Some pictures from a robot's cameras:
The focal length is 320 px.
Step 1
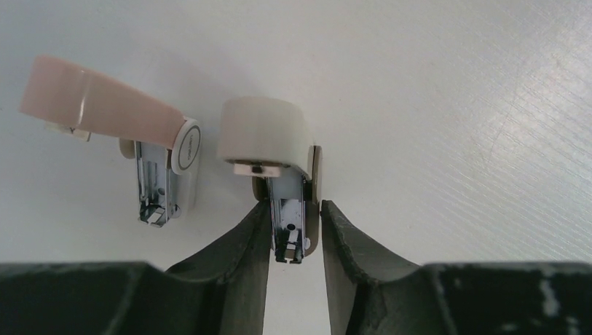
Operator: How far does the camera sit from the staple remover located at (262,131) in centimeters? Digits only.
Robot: 10.2
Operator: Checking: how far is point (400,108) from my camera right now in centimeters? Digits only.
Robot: 13.3
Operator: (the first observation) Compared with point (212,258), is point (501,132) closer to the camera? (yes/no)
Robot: no
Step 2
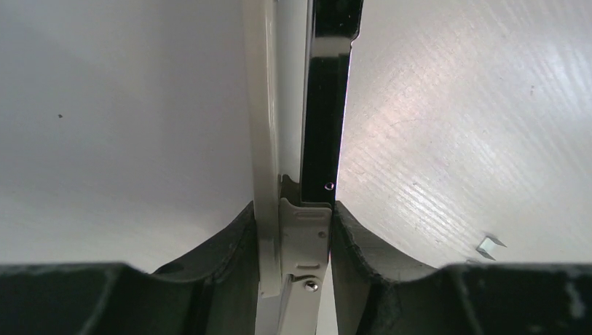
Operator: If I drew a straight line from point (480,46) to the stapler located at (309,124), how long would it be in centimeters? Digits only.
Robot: 9.8
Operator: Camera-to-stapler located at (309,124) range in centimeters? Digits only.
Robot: 11.3
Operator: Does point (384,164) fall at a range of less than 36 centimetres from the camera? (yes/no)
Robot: yes
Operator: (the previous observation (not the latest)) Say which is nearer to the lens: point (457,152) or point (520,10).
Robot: point (520,10)
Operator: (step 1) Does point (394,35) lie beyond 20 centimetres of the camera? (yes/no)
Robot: no
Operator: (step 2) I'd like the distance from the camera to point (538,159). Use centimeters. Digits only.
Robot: 19.0
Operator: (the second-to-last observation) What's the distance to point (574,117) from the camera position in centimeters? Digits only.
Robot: 12.3
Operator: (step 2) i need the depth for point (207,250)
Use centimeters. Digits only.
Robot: 8.7
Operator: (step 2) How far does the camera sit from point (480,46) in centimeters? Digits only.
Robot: 14.6
